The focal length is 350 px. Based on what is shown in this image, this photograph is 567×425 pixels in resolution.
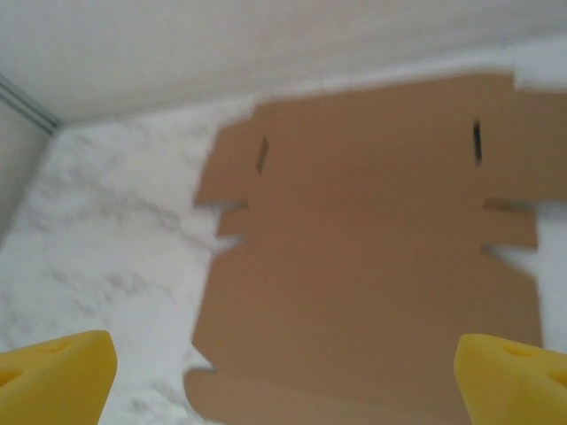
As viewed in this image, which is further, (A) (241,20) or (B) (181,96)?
(B) (181,96)

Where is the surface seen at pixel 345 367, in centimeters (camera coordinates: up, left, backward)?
(-15.6, -6.4, -35.6)

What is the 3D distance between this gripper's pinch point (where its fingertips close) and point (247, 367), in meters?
0.330

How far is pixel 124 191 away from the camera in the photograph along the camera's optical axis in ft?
1.982

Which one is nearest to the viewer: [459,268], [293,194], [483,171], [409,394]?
[409,394]

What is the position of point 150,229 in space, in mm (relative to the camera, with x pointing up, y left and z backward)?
(-22, 207, -540)

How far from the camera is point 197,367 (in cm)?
41.2

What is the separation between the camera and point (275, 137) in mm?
537

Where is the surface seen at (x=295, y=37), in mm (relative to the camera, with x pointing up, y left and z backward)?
(275, -19, -537)

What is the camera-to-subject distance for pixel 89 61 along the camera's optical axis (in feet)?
2.060

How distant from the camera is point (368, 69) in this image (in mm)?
536

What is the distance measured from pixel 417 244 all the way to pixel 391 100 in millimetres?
222

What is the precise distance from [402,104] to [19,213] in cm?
73.4

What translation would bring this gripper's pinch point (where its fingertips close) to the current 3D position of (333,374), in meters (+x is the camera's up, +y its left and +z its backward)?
(-0.128, -0.051, -0.264)

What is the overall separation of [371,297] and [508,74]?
0.341 m

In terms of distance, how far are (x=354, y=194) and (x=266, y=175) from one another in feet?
0.446

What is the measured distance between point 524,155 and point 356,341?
28.3cm

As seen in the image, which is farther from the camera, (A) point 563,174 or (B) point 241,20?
(B) point 241,20

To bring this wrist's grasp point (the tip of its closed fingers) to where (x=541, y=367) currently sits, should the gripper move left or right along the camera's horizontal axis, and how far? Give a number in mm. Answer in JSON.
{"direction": "right", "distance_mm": 52}

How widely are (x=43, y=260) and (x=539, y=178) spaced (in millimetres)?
734

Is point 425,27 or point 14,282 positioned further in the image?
point 14,282

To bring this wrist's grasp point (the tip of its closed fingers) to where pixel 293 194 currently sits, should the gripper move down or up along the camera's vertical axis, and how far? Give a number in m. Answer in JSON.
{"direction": "up", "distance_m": 0.065}

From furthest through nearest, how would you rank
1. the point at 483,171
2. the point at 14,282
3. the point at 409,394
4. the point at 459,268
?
the point at 14,282, the point at 483,171, the point at 459,268, the point at 409,394

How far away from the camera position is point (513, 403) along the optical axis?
7.1 centimetres

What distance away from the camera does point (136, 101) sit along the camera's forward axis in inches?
27.85

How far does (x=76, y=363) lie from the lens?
7.8 cm

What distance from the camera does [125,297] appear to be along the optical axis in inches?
19.54
